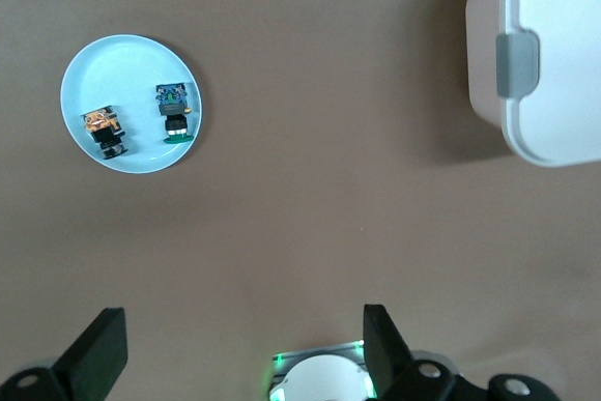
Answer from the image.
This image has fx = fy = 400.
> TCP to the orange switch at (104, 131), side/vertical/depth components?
0.214 m to the left, 0.071 m up and 0.374 m forward from the fingertips.
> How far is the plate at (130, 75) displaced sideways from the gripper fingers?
Should be 0.180 m to the left.
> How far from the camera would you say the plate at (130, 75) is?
Roughly 0.532 m from the viewpoint.
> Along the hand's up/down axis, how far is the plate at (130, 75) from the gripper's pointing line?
Approximately 0.145 m up.
